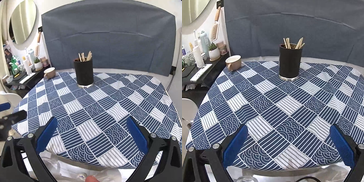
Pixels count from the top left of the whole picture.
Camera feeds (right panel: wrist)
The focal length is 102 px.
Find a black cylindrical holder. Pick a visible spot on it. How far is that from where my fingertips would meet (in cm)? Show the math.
Where the fingertips would meet: at (288, 122), depth ≈ 13.1 cm
Black cylindrical holder: at (290, 62), depth ≈ 43.5 cm
Ahead = object depth − fingertip depth = 43.5 − 13.1 = 30.4 cm
Right of the fingertips ≈ 0.9 cm
Down from the fingertips ≈ -18.6 cm
Straight-line distance = √(ahead² + right² + down²) = √(30.4² + 0.9² + (-18.6)²) = 35.7 cm
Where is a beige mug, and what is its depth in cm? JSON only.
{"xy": [233, 62], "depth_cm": 49.2}
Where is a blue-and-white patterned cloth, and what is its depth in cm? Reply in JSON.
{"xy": [288, 104], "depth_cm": 39.5}
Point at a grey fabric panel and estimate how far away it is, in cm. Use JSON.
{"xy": [297, 30], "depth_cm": 54.5}
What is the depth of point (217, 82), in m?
0.458
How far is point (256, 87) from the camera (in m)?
0.450
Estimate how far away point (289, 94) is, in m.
0.434
